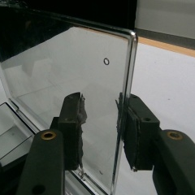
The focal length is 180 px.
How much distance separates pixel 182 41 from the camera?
59.01 inches

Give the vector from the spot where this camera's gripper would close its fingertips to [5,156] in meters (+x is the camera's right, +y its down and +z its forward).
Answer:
(-0.119, 0.067, 0.104)

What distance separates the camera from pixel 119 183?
184 millimetres

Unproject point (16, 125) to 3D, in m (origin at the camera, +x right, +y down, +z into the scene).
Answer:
(-0.119, 0.041, 0.251)

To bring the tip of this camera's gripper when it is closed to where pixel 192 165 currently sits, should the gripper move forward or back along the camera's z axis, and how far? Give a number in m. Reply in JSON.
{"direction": "back", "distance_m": 0.055}

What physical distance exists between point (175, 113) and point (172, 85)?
5.9 centimetres

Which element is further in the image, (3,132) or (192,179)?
(3,132)

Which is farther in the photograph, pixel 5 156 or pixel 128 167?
pixel 5 156

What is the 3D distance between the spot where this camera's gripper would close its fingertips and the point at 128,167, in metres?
0.11

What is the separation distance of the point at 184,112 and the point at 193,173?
210mm

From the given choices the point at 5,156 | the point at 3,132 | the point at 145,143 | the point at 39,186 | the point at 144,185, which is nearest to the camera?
the point at 39,186

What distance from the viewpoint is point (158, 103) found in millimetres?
261

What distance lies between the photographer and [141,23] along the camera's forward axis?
1.59 m

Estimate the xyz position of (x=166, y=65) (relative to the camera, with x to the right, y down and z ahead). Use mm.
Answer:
(124, -58, 328)

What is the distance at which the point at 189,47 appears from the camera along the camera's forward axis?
1460 millimetres

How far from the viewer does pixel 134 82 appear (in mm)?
301

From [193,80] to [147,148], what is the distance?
0.841 feet

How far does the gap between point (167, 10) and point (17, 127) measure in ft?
5.05

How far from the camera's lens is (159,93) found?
276 mm

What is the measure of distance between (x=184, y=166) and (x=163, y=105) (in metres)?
0.21

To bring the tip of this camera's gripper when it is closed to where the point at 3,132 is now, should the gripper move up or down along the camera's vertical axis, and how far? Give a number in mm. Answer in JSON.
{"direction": "down", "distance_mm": 41}

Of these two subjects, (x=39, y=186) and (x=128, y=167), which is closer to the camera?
(x=39, y=186)

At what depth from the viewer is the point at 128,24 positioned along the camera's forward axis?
5.106 ft

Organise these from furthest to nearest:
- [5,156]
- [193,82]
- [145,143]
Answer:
1. [193,82]
2. [5,156]
3. [145,143]

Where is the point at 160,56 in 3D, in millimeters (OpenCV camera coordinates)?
(122, -80, 352)

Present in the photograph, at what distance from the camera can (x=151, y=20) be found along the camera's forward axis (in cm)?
153.4

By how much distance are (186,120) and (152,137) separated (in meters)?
0.18
